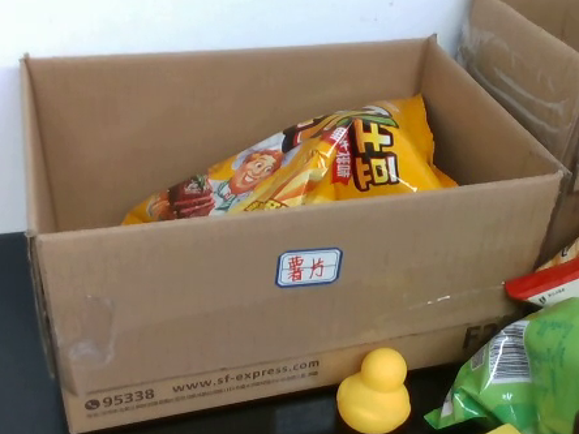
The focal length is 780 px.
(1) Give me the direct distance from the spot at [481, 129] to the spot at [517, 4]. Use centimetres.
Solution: 13.7cm
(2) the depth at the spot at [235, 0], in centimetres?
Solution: 60.0cm
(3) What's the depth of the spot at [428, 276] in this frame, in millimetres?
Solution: 494mm
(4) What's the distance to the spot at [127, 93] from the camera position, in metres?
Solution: 0.596m
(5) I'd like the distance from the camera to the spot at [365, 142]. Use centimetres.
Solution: 54.9cm
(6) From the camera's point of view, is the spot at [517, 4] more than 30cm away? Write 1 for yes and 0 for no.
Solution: 1
